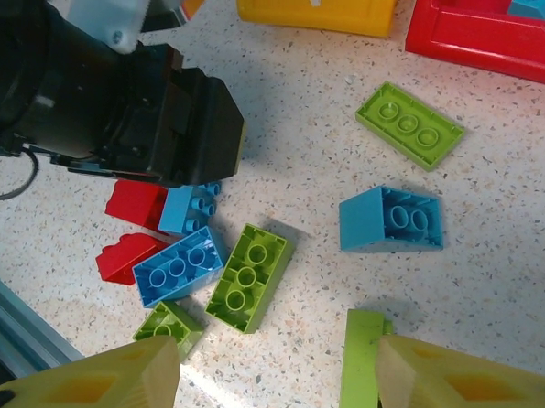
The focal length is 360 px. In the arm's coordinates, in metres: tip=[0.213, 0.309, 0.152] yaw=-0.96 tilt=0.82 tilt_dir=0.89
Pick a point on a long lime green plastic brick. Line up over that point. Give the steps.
Long lime green plastic brick: at (362, 372)
Where the gripper would land: (342, 345)
Error right in the image ~ 0.013 m
Error up in the image ~ -0.014 m
Image right, in the arm's axes = (cos(yaw), sin(yaw)) = (cos(-0.96), sin(-0.96)) = (0.574, -0.819)
Image up, in the arm's axes = (-sin(yaw), cos(yaw)) = (0.819, 0.574)
Move = error right * image right + error up * image up = 0.013 * (0.574, -0.819) + (-0.014) * (0.819, 0.574) = (-0.004, -0.019) m
Goal = tip + move = (0.213, 0.309) + (-0.004, -0.019) = (0.209, 0.290) m
Length of the move = sqrt((-0.004)**2 + (-0.019)**2) = 0.019 m
Lined up already (within 0.02 m)? 0.019 < 0.02, so yes
